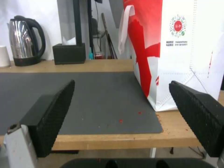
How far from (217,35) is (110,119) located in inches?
13.02

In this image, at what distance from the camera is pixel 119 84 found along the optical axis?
0.52 metres

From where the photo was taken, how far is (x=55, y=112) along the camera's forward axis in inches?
3.43

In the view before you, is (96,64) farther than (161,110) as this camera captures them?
Yes

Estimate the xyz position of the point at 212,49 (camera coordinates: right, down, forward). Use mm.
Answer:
(269, -69, 304)

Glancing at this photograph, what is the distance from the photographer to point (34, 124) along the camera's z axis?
0.07m

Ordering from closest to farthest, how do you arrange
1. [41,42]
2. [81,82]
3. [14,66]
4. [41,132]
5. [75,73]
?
1. [41,132]
2. [81,82]
3. [75,73]
4. [14,66]
5. [41,42]

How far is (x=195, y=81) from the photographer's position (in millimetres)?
325

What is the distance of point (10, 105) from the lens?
1.224ft

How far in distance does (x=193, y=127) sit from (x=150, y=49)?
10.31 inches

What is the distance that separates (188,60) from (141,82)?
144mm

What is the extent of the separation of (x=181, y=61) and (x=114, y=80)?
31.4cm

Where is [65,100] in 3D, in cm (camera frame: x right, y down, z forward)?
(-4.3, 1.2, 10.3)

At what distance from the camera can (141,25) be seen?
33.3cm

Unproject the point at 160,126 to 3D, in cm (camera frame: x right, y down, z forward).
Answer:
(12.8, 8.5, 30.2)

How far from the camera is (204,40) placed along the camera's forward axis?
0.30m

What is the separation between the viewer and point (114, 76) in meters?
0.60

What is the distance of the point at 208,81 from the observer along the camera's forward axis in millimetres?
325

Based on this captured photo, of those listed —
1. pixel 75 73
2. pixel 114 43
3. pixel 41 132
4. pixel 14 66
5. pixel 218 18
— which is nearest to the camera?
pixel 41 132

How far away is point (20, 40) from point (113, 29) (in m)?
2.38

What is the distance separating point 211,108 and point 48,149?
114 millimetres

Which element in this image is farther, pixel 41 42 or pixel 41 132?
pixel 41 42

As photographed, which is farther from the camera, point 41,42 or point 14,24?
point 41,42
